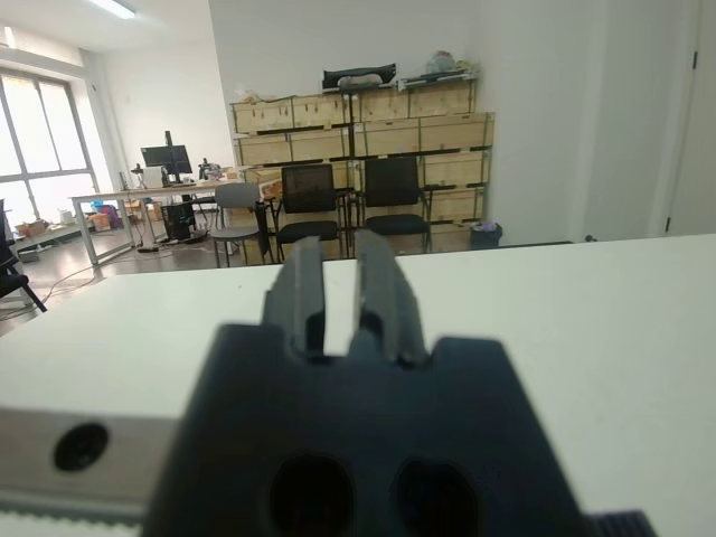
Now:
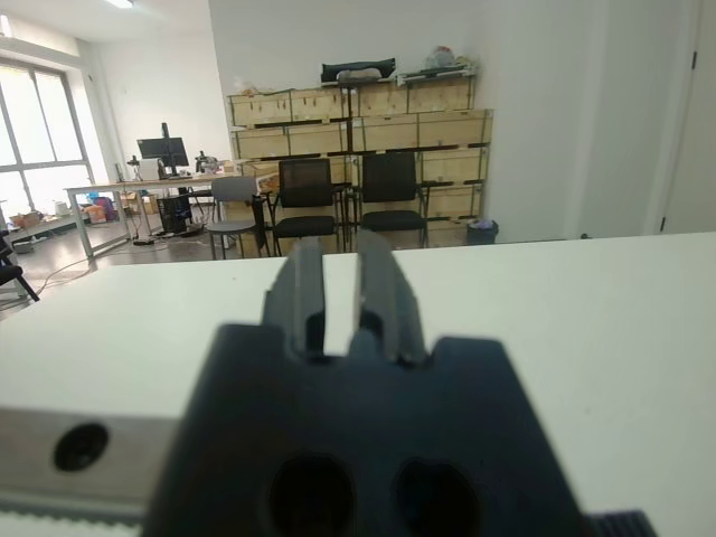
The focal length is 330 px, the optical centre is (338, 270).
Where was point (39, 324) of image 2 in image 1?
[44, 331]
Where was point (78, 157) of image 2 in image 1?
[83, 165]
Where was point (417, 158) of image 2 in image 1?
[419, 162]
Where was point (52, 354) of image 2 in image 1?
[58, 364]
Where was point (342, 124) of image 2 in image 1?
[344, 130]
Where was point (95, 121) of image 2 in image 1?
[99, 130]
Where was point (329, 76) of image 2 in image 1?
[330, 82]
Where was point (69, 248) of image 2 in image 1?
[75, 257]
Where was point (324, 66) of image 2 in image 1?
[326, 73]
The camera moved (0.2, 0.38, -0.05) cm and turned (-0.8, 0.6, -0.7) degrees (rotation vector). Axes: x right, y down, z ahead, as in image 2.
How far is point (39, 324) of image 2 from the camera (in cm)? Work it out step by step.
Match in image 1: (44, 331)
Lens distortion: small
With the camera's turn undone = (44, 331) rotated by (0.8, -0.6, 0.7) degrees = (38, 323)
Shift in x = 38 - 39 = -1 px, too small to triangulate
Depth ≈ 43.9 cm
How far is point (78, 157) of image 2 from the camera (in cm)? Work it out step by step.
Match in image 1: (83, 165)
Lens distortion: small
With the camera's turn undone = (83, 165) rotated by (0.8, -0.6, 0.7) degrees = (78, 156)
Shift in y = 156 - 157 = -1 px, too small to triangulate
Depth ≈ 463.6 cm
